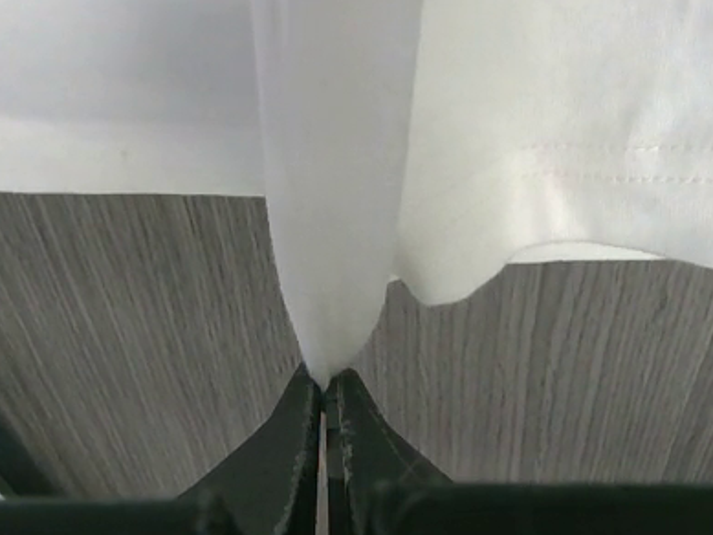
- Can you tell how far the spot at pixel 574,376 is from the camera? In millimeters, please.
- 207 millimeters
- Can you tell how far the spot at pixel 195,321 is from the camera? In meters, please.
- 0.225 meters
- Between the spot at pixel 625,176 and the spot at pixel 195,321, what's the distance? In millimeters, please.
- 134 millimeters
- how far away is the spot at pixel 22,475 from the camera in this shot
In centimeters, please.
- 31.1 centimeters
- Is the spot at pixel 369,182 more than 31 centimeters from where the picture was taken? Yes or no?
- No
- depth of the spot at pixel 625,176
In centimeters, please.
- 15.7 centimeters
